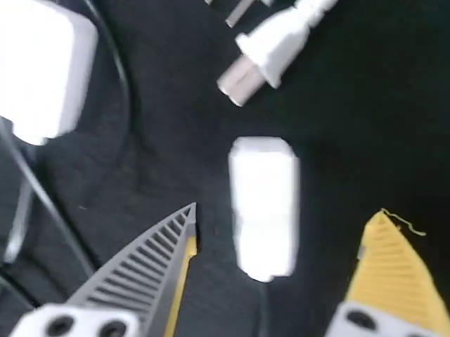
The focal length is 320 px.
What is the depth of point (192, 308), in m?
0.165
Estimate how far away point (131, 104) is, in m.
0.151
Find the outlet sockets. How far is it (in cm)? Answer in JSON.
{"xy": [42, 78], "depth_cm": 13.7}
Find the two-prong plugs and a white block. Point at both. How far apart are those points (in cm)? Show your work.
Two-prong plugs: pixel (275, 52), depth ≈ 13.6 cm
White block: pixel (264, 203), depth ≈ 14.3 cm
Gap in the image plane ≈ 6.6 cm
Depth gap = 14.3 − 13.6 = 0.7 cm
Distance = √(gap in the image plane² + depth gap²) = √(6.6² + 0.7²) = 6.6 cm
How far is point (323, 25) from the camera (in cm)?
13.5
